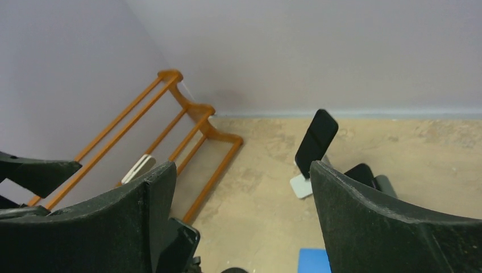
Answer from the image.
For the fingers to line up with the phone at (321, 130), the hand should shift 16.1 centimeters to the right.
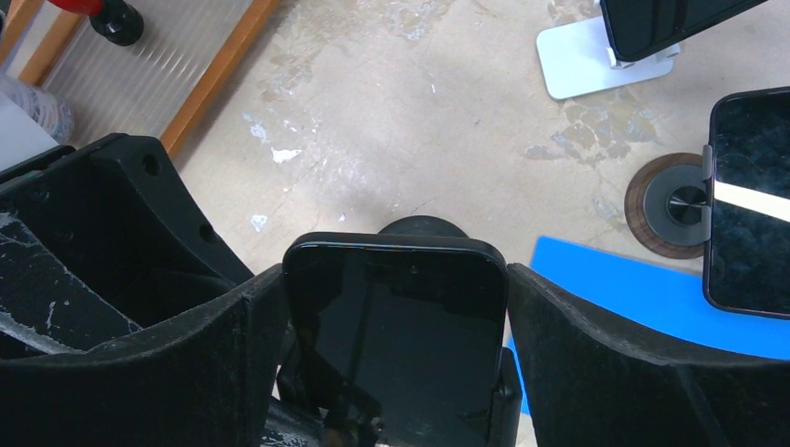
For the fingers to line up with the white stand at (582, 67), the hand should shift 16.4 centimeters to the right.
